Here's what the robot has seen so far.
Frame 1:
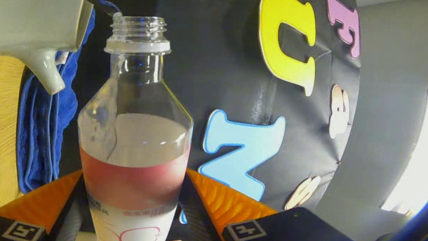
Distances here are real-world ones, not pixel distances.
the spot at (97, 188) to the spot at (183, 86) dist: 42 cm
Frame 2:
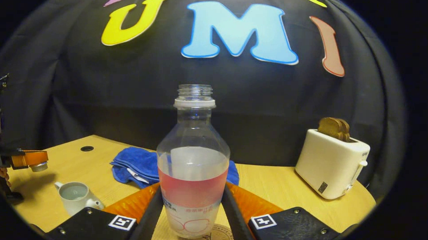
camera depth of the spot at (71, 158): 29 cm
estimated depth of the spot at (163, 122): 45 cm
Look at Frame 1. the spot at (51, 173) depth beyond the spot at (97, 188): 13 cm
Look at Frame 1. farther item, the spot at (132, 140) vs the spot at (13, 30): the spot at (132, 140)
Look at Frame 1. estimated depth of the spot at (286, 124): 72 cm
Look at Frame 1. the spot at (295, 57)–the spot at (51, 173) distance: 72 cm
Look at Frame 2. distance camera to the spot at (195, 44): 39 cm
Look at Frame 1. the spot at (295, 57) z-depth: 69 cm
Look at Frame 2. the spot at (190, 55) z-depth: 40 cm
